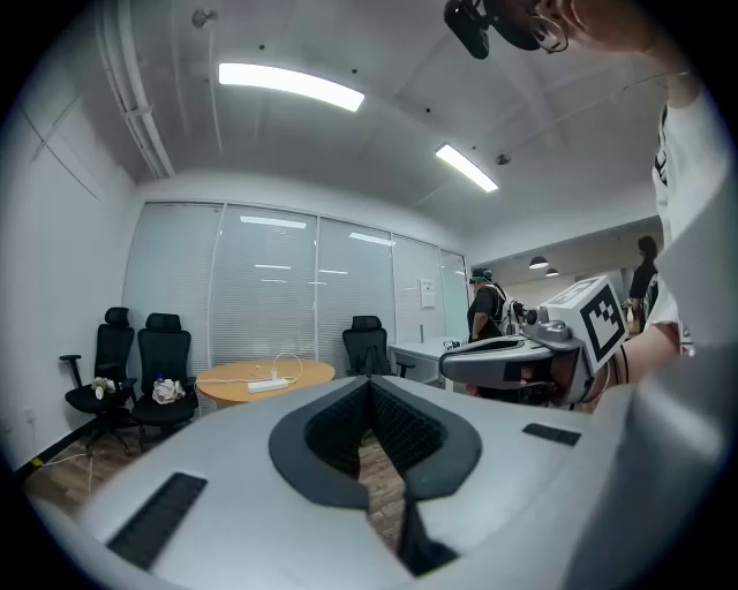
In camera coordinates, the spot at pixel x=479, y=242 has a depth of 331 cm.
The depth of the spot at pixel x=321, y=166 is 209 cm.
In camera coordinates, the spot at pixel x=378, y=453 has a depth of 118 cm.
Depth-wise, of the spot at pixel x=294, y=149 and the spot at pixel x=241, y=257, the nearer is the spot at pixel x=241, y=257.
